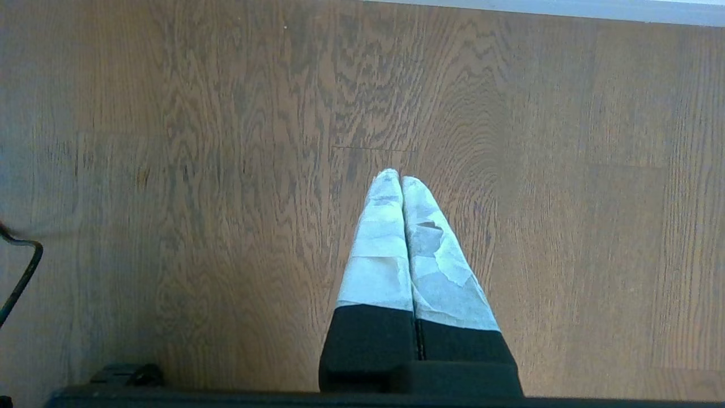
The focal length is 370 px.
the wooden floor near (170, 169) / the spot at (573, 24) distance:
0.644 m
the spot at (366, 34) to the spot at (602, 52) straight line:
0.358 m
camera range to the wooden floor near (170, 169):
0.551 m
Euclidean distance the spot at (578, 194) to the spot at (613, 290):
0.167 m
the spot at (545, 41) observed depth:
0.544 m
the spot at (578, 194) depth value:
0.564 m
